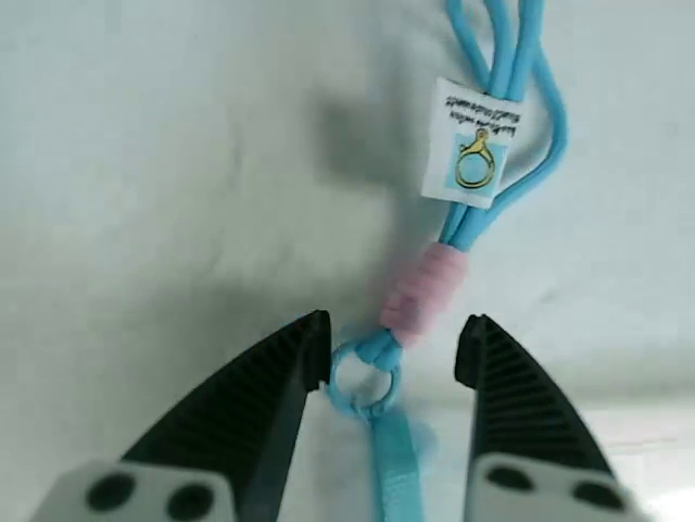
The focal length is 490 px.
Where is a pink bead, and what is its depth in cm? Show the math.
Position in the image: (420, 294)
Edge pixels: (391, 330), (458, 250)
Apparent size = sqrt((458 - 391)**2 + (330 - 250)**2) = 104 px
Physical size ~ 3.4 cm
Depth = focal length * physical size / apparent size = 490 * 3.4 / 104 = 16.0 cm
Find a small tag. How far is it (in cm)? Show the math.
Position in the image: (474, 125)
Edge pixels: (453, 201), (479, 94)
Apparent size = sqrt((479 - 453)**2 + (201 - 94)**2) = 110 px
Physical size ~ 3.3 cm
Depth = focal length * physical size / apparent size = 490 * 3.3 / 110 = 14.7 cm
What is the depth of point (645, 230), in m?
0.177
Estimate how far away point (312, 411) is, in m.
0.177
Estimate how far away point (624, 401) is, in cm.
17.0
